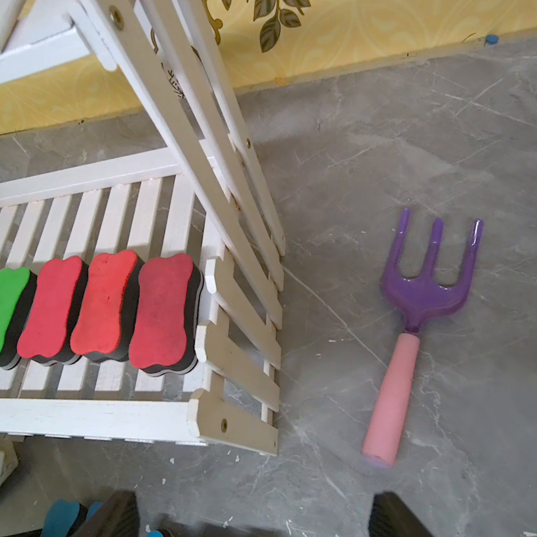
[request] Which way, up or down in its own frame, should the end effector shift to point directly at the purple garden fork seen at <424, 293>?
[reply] Down
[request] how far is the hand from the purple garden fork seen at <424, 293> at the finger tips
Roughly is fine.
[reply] About 11 inches
